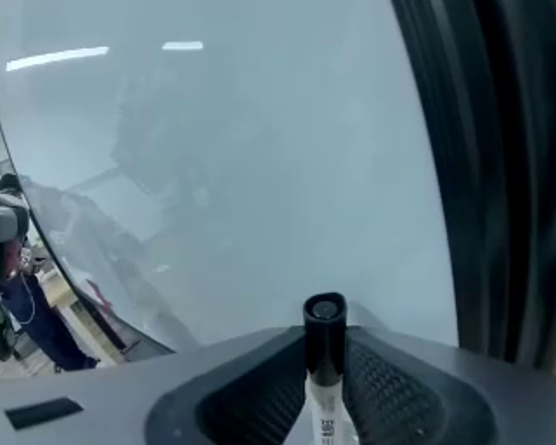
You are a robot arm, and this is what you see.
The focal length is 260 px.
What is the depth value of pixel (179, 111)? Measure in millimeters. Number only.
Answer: 111
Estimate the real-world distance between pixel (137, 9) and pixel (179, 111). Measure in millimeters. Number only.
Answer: 56
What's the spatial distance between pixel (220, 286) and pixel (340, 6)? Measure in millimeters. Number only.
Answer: 156
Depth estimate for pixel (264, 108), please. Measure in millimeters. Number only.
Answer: 86
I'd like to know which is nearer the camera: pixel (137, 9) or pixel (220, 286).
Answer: pixel (137, 9)
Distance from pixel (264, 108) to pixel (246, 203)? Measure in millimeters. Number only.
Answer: 43
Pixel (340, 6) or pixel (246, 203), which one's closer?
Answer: pixel (340, 6)
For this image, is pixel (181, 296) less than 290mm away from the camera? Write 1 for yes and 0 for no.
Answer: 1
